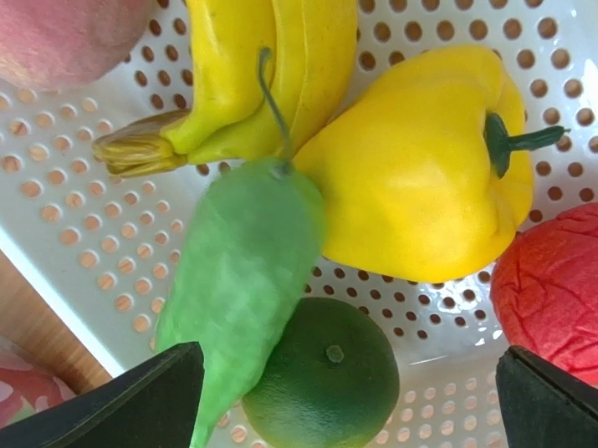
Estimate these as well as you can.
Operator: Left or right: which way does the round green fruit near column 323, row 388 travel to reach the red fruit near column 586, row 288 in this shot?
A: right
B: left
Robot: A: right
Operator: In the image, is the round green fruit near column 323, row 388 up or down from the yellow pepper?
A: up
B: down
Robot: B: down
Operator: Consider the yellow pepper. Is the peach to its right or its left in the image?
A: left
B: right
Robot: A: left
